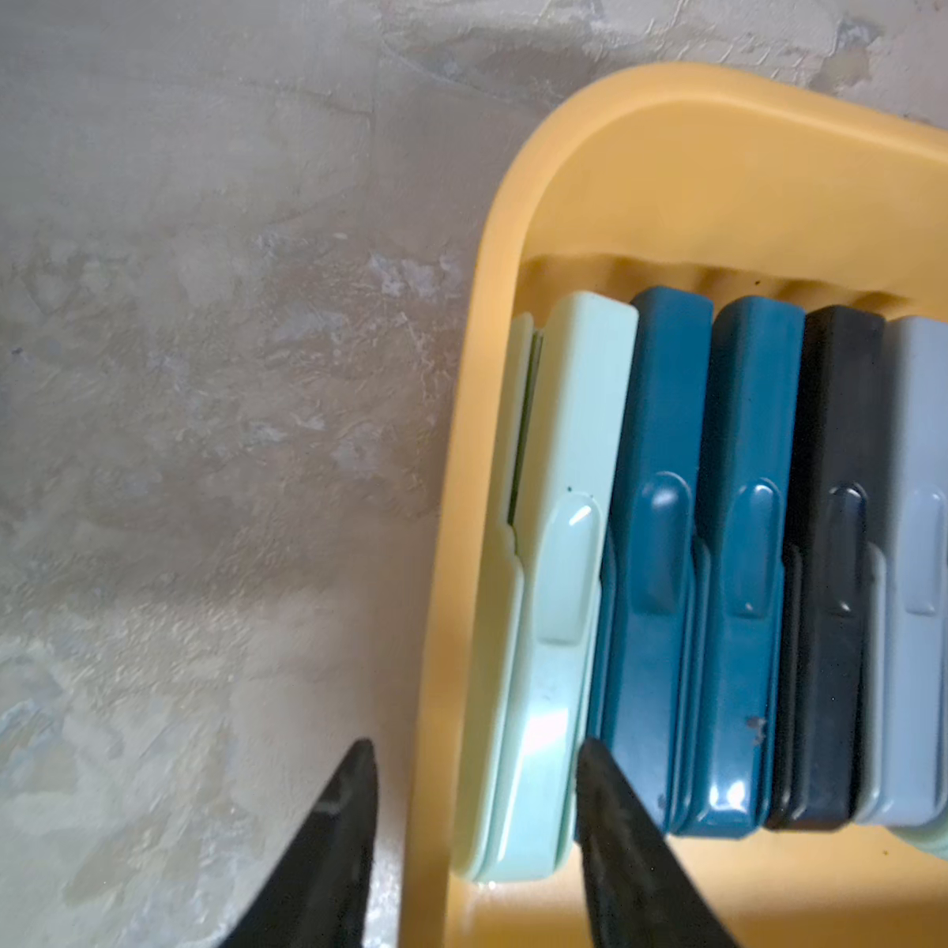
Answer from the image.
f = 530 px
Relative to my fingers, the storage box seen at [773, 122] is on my right.
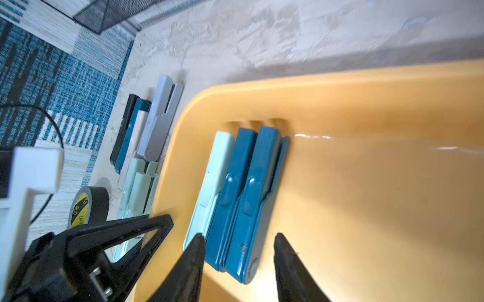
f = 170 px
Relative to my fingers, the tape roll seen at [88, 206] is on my left.
